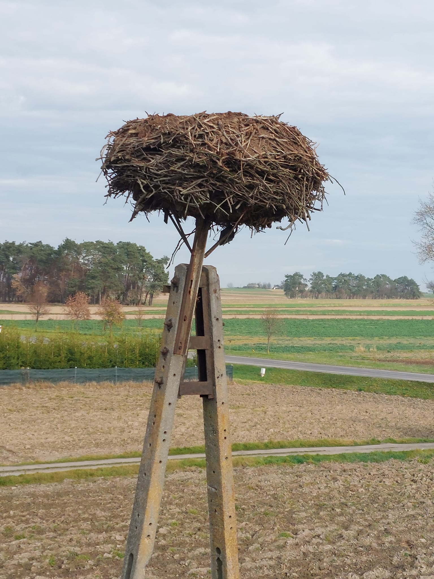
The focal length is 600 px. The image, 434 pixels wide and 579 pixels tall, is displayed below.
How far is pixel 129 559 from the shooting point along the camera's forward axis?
13.3 ft

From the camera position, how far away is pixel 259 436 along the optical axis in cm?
1470

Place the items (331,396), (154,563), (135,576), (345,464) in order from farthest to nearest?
(331,396)
(345,464)
(154,563)
(135,576)

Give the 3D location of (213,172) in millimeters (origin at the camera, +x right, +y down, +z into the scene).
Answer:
(-22, -724, 3699)

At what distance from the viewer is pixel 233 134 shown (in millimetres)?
3773

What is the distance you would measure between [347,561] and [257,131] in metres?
5.03

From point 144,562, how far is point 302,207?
2.60 metres

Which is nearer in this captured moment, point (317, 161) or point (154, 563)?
point (317, 161)

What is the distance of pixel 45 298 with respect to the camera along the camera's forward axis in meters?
46.6

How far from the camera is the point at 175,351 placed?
4.10m

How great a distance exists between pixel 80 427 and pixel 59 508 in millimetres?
6953

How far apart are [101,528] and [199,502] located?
1817 mm

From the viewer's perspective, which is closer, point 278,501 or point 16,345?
point 278,501

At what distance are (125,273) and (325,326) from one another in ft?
101

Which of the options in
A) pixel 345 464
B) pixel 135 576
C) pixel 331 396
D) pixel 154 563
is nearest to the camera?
pixel 135 576

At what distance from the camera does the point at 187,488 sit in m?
9.85

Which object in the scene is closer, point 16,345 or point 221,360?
point 221,360

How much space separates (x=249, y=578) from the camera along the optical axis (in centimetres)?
603

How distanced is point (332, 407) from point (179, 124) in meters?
17.7

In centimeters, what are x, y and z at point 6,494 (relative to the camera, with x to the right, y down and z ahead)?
(-331, 322, 942)

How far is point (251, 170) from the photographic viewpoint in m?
3.76

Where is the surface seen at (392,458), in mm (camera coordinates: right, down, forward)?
(3744, 3617, 12828)

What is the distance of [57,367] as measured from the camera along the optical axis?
24750 mm
